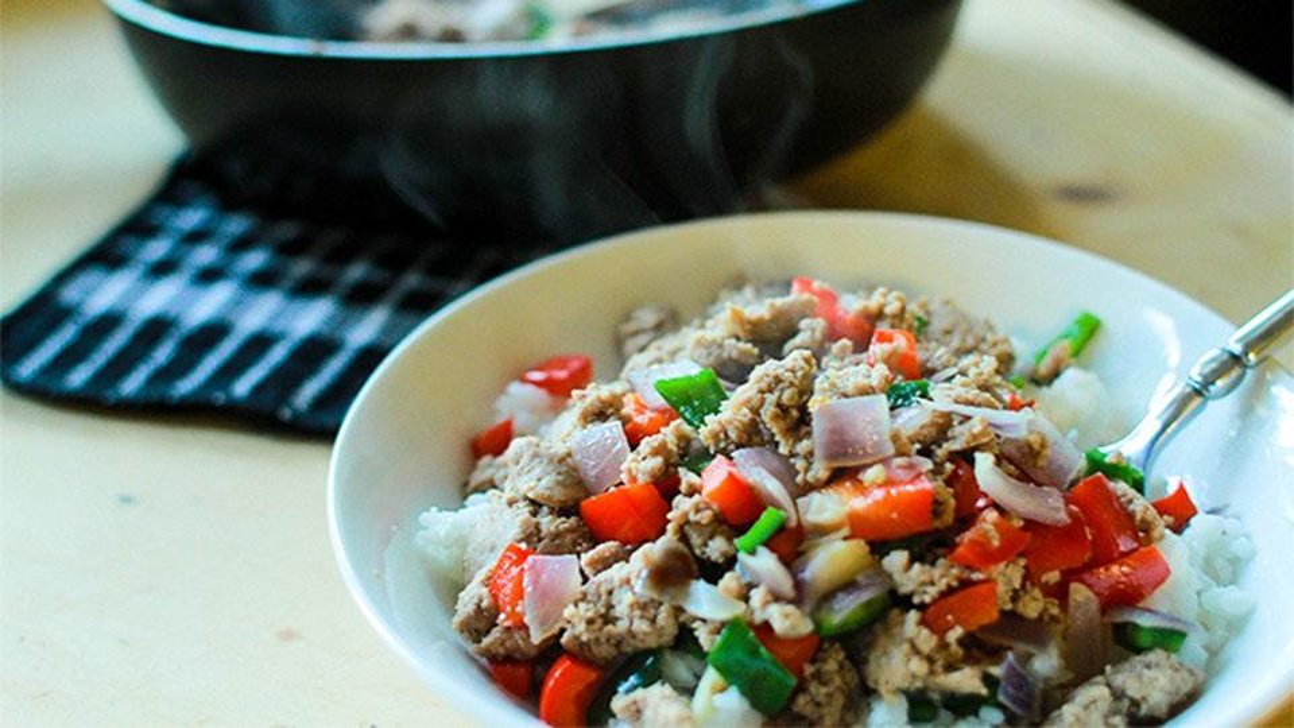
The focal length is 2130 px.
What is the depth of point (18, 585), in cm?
52.2
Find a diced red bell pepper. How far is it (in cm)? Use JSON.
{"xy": [1127, 577], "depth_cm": 44.8}
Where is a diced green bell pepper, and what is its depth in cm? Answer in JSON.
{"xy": [751, 669], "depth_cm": 42.3}
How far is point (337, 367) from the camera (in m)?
0.593
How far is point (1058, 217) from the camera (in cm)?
66.9
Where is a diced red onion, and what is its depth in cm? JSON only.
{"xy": [988, 414], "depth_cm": 45.0}
